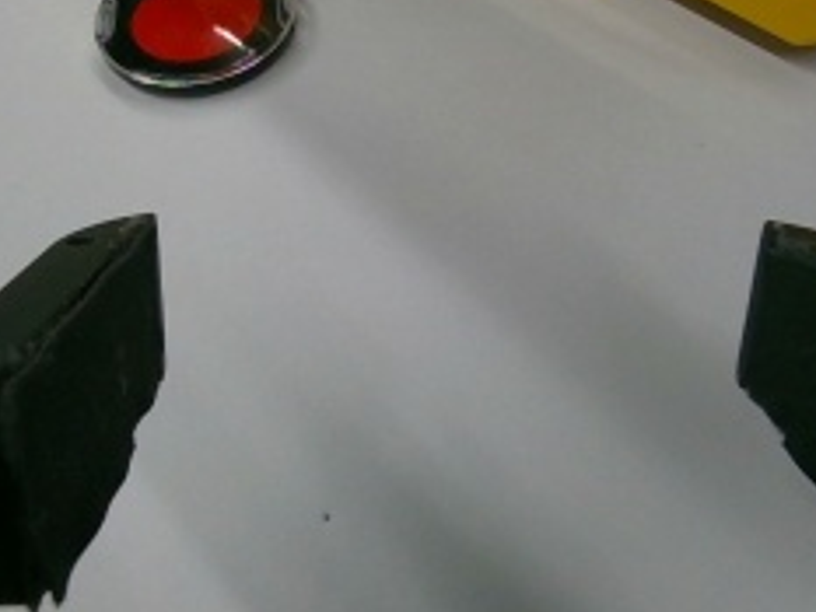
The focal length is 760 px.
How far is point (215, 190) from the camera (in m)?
0.204
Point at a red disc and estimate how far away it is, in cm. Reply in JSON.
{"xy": [194, 19], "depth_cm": 23.3}
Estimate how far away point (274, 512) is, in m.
0.154
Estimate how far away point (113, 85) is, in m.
0.229
